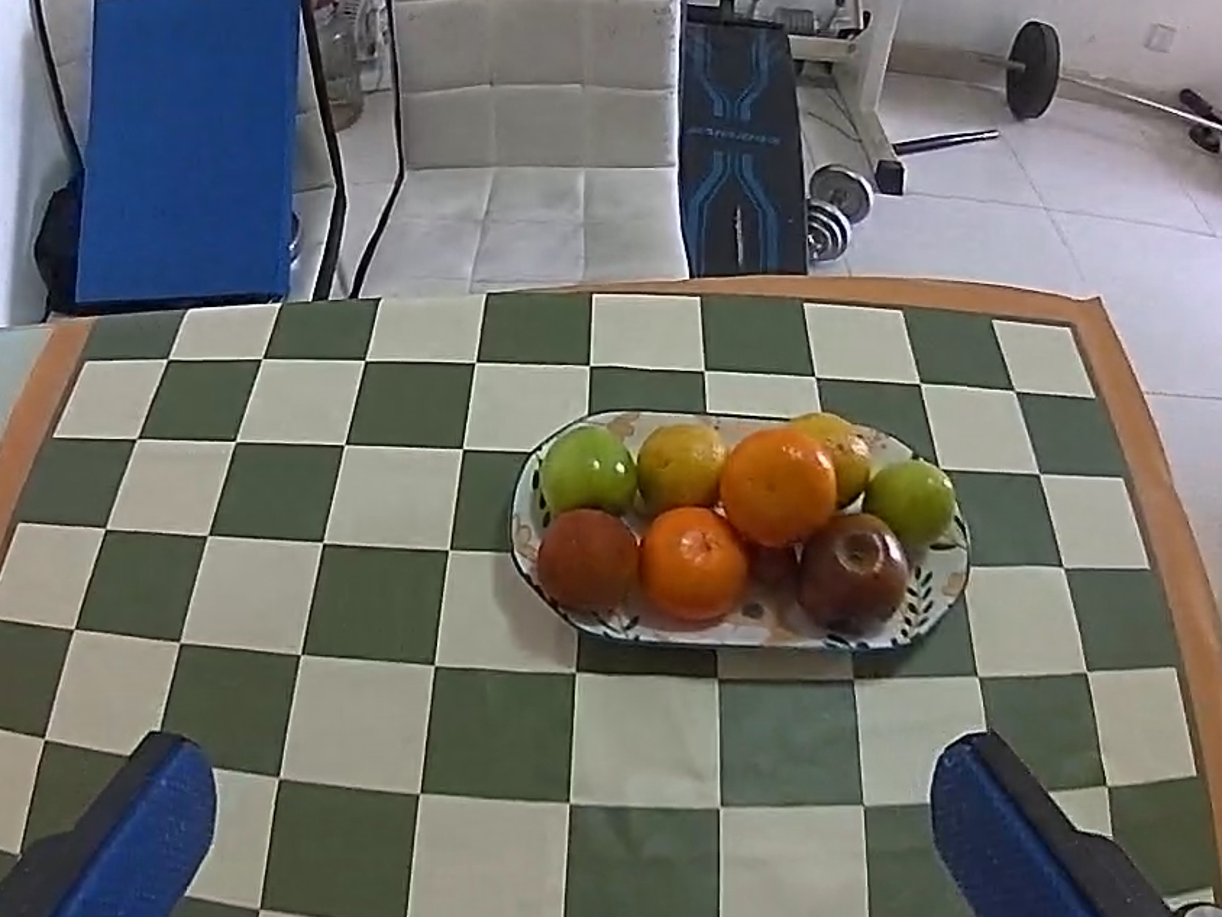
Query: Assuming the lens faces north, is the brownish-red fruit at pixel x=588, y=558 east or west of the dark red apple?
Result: west
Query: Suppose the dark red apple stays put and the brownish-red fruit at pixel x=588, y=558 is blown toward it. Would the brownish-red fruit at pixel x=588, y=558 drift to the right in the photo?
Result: yes
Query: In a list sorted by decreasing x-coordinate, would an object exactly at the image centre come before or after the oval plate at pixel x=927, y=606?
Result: after
